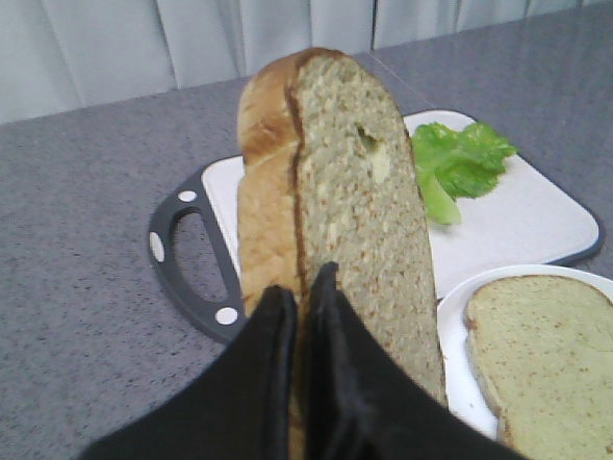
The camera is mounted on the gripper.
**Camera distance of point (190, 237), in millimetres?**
About 444 mm

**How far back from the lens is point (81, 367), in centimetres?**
About 35.3 cm

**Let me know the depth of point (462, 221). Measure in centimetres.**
About 44.1 cm

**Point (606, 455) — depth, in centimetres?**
About 27.5 cm

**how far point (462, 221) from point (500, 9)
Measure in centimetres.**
About 48.7 cm

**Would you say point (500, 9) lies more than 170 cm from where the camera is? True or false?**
False

